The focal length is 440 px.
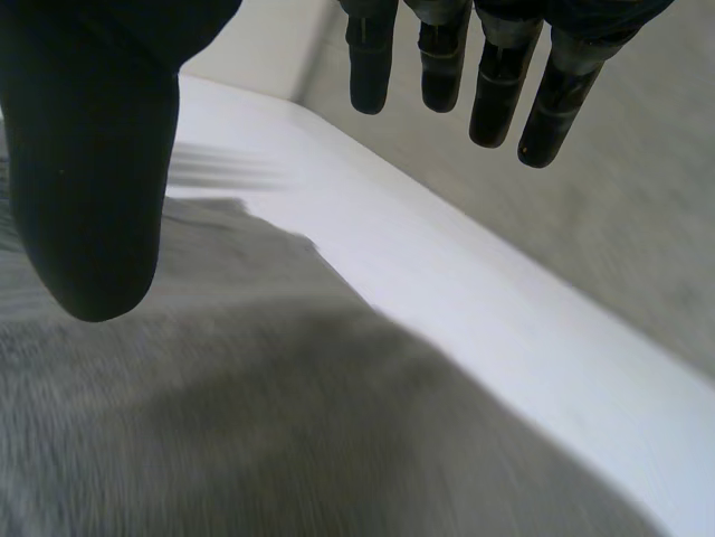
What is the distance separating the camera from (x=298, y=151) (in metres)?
0.65

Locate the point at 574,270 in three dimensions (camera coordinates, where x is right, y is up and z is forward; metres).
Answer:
(0.319, -0.008, 0.631)

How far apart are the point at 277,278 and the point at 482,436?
7.41 inches

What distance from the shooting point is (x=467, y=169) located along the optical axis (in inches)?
28.38

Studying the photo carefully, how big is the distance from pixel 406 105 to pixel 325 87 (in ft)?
0.68

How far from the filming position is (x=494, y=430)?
0.982 feet

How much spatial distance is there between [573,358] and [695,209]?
27.8cm

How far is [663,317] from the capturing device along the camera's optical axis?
568 mm

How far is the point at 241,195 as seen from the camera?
0.45 meters

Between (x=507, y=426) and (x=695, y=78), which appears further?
(x=695, y=78)

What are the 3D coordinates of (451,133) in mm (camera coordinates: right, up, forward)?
(164, 218, 733)

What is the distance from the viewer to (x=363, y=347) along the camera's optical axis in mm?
318

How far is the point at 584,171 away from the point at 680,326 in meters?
0.24

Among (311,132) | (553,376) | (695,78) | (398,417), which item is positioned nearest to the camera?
(398,417)

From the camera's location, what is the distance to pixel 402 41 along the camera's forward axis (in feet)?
2.55

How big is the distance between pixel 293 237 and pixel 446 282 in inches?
6.63

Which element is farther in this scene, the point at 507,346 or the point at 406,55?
the point at 406,55

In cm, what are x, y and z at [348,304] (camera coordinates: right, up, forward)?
(-0.4, -3.2, 35.6)

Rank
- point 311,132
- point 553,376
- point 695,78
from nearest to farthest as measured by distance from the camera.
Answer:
point 553,376 → point 695,78 → point 311,132

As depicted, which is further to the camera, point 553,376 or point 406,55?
point 406,55

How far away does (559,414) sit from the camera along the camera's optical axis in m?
0.35

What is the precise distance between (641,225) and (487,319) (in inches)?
11.99

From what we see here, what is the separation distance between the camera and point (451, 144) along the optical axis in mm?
734
